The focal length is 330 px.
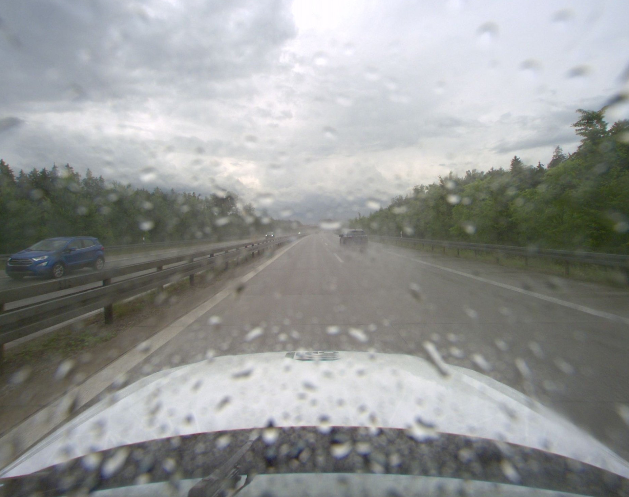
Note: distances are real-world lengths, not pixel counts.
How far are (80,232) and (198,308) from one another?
86.0 ft

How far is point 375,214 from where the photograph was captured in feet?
174

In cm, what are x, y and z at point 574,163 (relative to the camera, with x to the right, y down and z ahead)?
(1180, -388, 1503)

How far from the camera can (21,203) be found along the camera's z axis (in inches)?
800

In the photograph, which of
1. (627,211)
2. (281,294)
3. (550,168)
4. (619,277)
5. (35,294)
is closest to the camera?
(35,294)

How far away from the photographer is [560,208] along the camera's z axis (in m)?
14.6

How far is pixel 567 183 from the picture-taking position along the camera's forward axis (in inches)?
602

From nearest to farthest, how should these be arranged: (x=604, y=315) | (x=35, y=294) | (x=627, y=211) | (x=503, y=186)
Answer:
(x=35, y=294)
(x=604, y=315)
(x=627, y=211)
(x=503, y=186)

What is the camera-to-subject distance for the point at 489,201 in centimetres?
2244

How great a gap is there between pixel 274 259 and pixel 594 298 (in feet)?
42.7

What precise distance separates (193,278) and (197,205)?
147 feet

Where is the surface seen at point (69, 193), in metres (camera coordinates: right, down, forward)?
(-19.30, -4.29, 25.11)

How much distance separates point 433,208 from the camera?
95.9 ft

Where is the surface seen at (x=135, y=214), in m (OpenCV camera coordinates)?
(-19.29, -3.69, 34.56)

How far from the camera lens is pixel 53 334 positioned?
5.58 m

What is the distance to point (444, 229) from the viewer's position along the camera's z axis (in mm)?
28846

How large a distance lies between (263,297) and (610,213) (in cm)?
1340

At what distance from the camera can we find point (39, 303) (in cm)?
470

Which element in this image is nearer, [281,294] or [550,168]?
[281,294]

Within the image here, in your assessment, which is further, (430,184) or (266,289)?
(430,184)

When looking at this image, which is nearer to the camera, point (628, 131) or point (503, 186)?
point (628, 131)

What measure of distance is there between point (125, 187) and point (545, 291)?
116ft

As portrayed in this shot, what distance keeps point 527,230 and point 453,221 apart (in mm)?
9309
